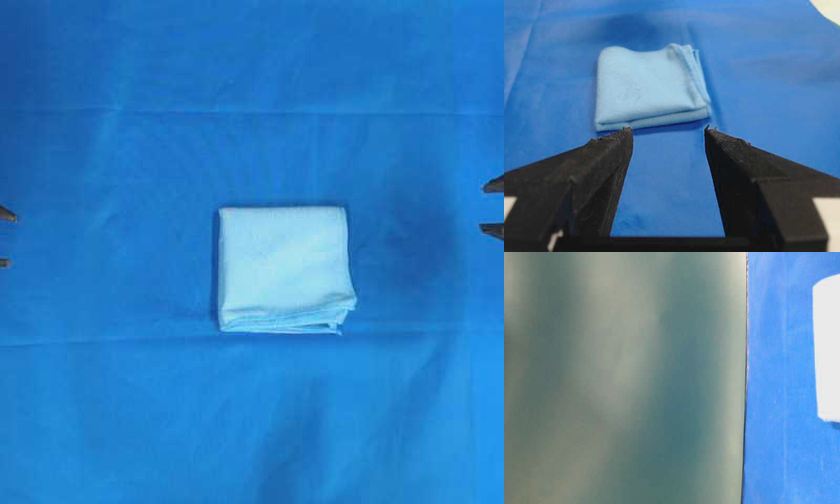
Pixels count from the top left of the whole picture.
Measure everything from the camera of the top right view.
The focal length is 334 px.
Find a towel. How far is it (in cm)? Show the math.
Location: (648, 86)
Edge pixels: (596, 89), (705, 83)
Size in pixels = √((705 - 596)² + (89 - 83)²) = 109 px
Actual size ≈ 14.7 cm
Distance from the camera = focal length · actual size / size in pixels = 334 · 14.7 / 109 = 45.0 cm
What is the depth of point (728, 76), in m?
0.48
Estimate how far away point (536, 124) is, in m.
0.43
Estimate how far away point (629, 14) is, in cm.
61.8
